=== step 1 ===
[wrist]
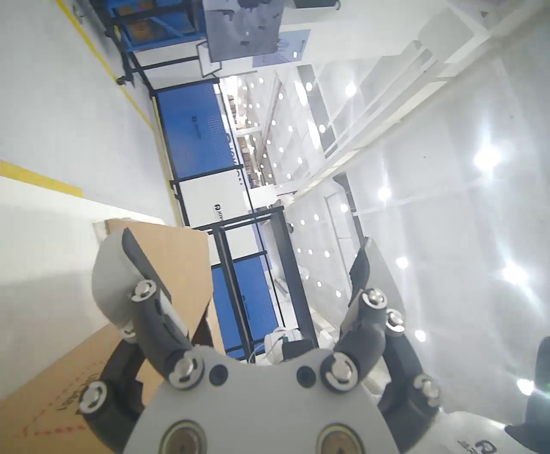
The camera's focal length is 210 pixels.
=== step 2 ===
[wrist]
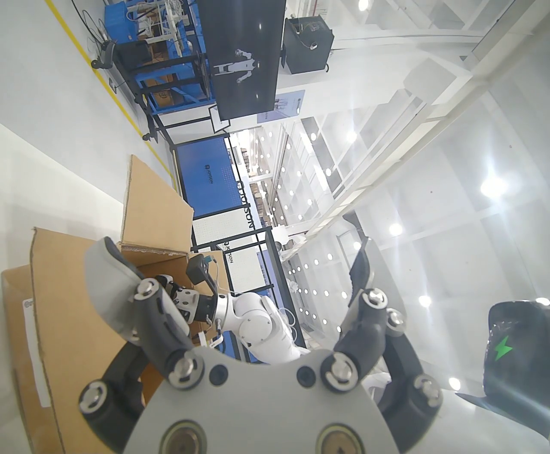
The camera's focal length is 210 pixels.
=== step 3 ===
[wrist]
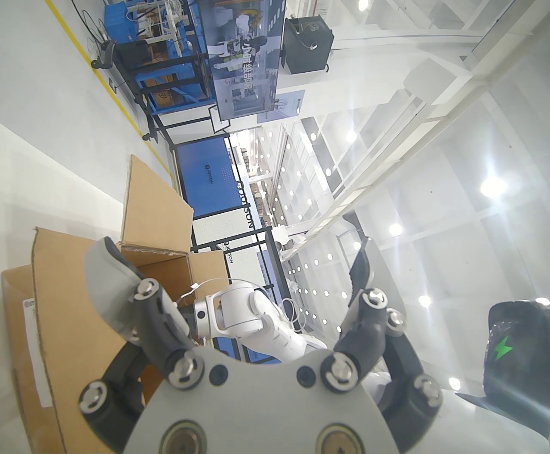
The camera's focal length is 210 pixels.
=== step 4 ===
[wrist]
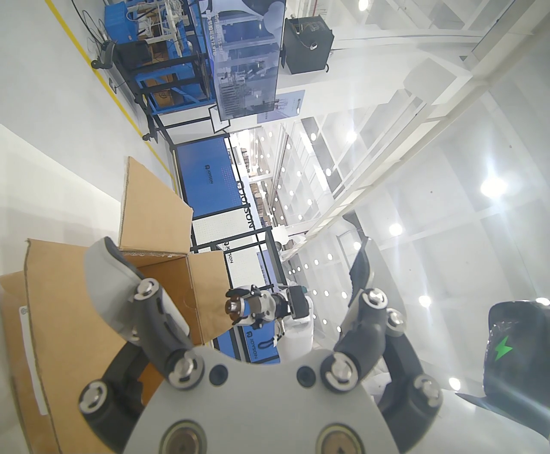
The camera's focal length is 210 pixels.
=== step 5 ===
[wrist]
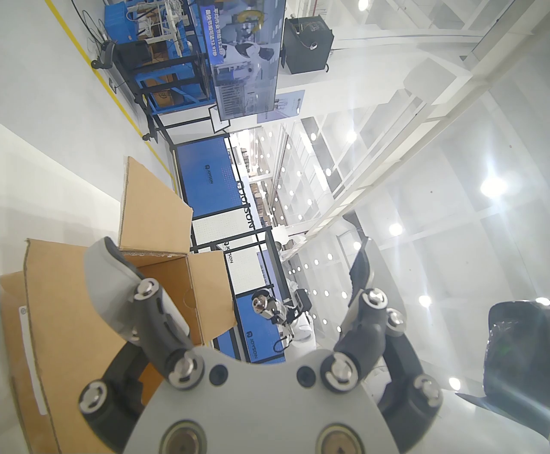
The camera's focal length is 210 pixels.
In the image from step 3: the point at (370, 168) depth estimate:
4.81 metres
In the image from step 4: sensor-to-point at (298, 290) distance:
0.45 metres
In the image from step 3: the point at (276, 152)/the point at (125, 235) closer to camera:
the point at (125, 235)
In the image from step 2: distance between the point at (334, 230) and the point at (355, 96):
3.81 metres
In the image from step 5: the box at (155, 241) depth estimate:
0.32 metres
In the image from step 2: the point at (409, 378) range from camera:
0.07 metres
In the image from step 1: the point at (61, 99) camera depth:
1.09 metres
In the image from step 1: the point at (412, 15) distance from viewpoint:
2.73 metres
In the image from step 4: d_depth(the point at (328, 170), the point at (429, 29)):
2.74 metres
